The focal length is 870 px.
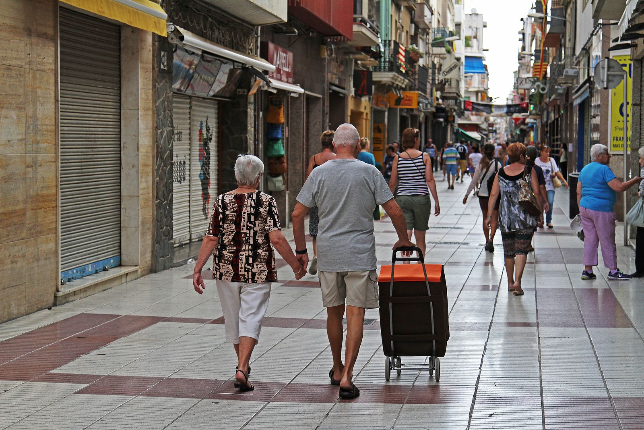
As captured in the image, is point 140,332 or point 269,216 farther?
point 140,332

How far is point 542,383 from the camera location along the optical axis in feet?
20.1

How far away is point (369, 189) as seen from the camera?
5.96 metres

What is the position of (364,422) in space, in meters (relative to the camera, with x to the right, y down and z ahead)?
(0.26, 1.25, 5.26)

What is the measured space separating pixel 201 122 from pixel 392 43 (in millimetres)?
20082

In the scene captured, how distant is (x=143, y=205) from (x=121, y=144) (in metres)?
0.83

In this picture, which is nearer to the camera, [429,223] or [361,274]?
[361,274]

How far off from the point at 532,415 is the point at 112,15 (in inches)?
244

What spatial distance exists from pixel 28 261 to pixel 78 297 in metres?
1.14

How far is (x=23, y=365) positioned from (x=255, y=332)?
1943 mm

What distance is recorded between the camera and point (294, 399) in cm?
577

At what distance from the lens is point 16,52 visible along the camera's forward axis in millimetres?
8227

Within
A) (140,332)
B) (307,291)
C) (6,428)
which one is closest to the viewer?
(6,428)

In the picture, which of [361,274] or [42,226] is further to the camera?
[42,226]

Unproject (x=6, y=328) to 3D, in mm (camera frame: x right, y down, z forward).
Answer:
(-2892, 1037, 7961)

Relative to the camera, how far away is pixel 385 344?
6074 millimetres

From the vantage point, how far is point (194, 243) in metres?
13.9

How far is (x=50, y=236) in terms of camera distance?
892 cm

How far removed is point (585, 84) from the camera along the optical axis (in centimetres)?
2792

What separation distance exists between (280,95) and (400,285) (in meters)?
12.8

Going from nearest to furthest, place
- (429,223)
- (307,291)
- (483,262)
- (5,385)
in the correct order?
(5,385) < (307,291) < (483,262) < (429,223)

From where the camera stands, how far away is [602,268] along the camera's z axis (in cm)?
1219

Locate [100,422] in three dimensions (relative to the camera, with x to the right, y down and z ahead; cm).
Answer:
(-134, 125, 523)
